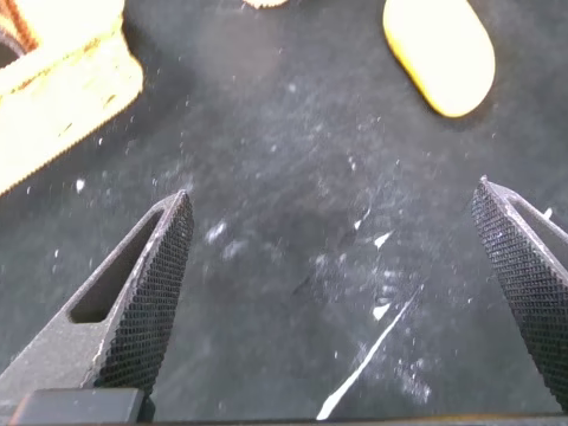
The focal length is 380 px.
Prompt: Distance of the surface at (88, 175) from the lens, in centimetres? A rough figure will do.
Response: 25 centimetres.

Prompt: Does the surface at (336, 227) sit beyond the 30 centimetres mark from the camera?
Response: No.

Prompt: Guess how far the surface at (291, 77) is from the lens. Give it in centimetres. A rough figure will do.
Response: 29 centimetres.

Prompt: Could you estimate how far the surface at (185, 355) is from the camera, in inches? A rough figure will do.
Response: 8 inches.

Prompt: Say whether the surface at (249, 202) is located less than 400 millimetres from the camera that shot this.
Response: Yes.

